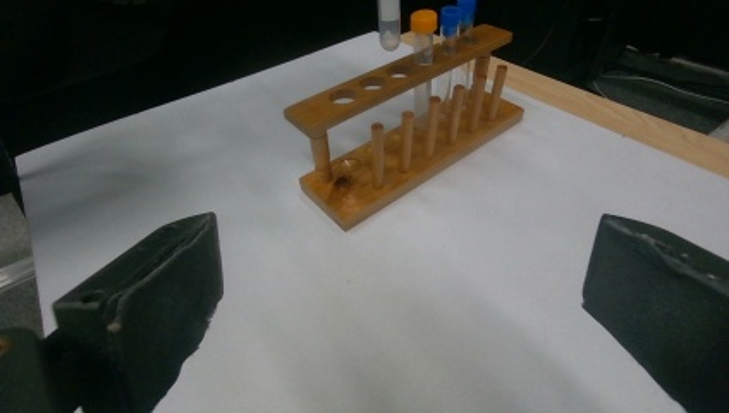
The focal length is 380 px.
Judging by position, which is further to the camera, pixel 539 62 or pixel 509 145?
pixel 539 62

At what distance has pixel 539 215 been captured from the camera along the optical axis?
0.30 meters

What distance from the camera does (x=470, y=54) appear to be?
0.33 metres

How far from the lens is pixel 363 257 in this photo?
28.4cm

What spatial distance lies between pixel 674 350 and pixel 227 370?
0.740 ft

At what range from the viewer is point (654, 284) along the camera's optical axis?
0.230 ft

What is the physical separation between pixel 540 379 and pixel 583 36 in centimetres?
162.0

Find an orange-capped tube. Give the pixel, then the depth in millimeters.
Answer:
(422,33), 296 millimeters

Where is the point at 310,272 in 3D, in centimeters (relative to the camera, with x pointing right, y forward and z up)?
(-4.0, 27.7, -4.9)

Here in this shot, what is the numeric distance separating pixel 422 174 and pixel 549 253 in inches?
4.69

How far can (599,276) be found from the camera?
83mm

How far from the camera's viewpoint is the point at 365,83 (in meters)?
0.31

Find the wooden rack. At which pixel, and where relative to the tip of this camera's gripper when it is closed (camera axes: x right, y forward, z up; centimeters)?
(404, 169), offset (2.7, 21.3, 3.8)

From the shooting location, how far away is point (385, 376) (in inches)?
8.68

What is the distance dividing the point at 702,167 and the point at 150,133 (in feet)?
1.90

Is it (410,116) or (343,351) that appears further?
(410,116)

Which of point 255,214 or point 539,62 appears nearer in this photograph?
point 255,214

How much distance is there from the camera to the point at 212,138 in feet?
1.35

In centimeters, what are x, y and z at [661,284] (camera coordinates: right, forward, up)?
(5.5, 6.9, -1.5)
